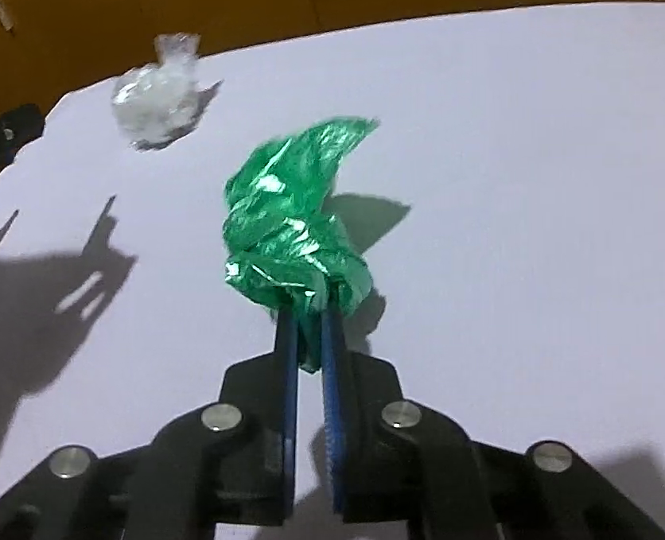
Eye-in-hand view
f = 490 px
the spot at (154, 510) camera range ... 0.061 m
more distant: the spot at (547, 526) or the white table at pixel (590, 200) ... The white table at pixel (590, 200)
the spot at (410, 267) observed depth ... 0.187 m
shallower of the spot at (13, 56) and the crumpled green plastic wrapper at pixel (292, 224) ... The crumpled green plastic wrapper at pixel (292, 224)
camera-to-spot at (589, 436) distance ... 0.129 m
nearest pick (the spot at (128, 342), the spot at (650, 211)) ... The spot at (650, 211)
